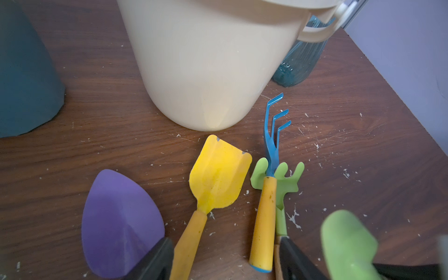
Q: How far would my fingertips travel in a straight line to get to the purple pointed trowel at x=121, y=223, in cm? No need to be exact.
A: 13
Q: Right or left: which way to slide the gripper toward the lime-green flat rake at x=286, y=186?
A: right
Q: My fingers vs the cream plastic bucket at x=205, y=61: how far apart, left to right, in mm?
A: 15 to the left
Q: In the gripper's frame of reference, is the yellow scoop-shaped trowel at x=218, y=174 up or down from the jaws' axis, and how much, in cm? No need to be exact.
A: 3 down
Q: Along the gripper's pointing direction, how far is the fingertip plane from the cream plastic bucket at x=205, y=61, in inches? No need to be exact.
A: 3
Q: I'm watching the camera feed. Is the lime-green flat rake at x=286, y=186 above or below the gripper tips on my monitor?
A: above
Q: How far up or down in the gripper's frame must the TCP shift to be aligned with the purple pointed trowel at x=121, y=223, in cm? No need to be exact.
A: 5 down
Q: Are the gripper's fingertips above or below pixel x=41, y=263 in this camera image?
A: above
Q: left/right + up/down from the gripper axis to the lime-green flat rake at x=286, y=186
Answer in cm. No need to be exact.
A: 9 to the right, 6 down
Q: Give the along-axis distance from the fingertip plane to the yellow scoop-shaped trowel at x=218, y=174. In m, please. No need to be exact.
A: 0.11
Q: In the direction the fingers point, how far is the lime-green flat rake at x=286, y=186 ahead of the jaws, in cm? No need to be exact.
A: 12
